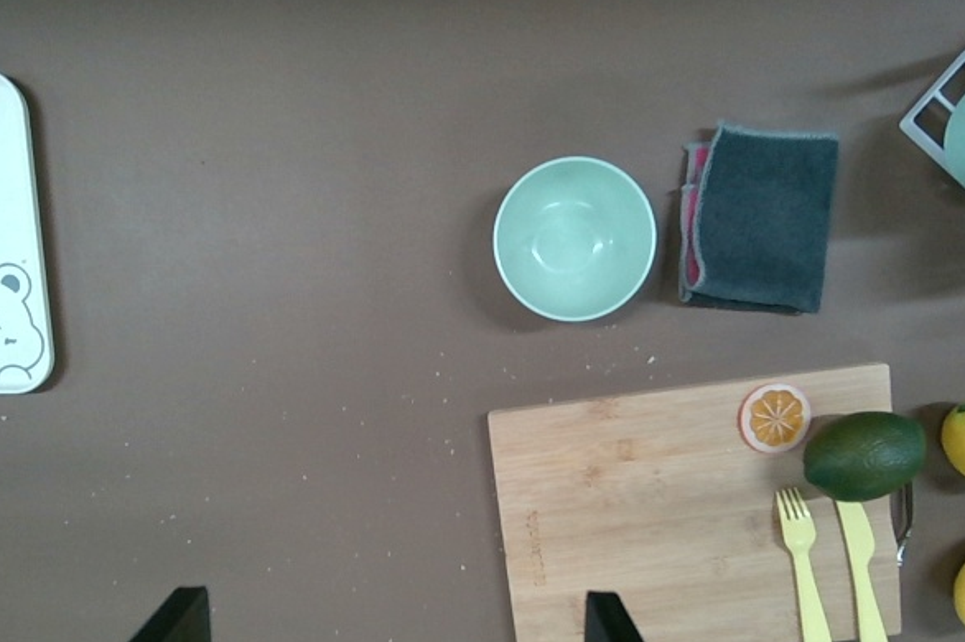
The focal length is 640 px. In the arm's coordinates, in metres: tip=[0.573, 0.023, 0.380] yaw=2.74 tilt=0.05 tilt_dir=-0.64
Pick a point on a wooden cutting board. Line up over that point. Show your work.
Wooden cutting board: pixel (636, 496)
Where the gripper would land: (451, 398)
Offset right in the picture ≈ 0.155 m
Offset up in the picture ≈ -0.083 m
Picture right, in the arm's axes = (cos(yaw), sin(yaw)) = (cos(2.74), sin(2.74)) = (-0.920, 0.391)
Picture up, in the arm's axes = (-sin(yaw), cos(yaw)) = (-0.391, -0.920)
Move = offset right × picture right + offset up × picture up = 0.155 × (-0.920, 0.391) + (-0.083) × (-0.391, -0.920) = (-0.110, 0.137) m
New position = tip + move = (0.573, 0.023) + (-0.110, 0.137) = (0.463, 0.160) m
Distance to move = √((-0.110)² + 0.137²) = 0.176 m
Already lined up (within 0.02 m)? 0.176 ≥ 0.02, so no
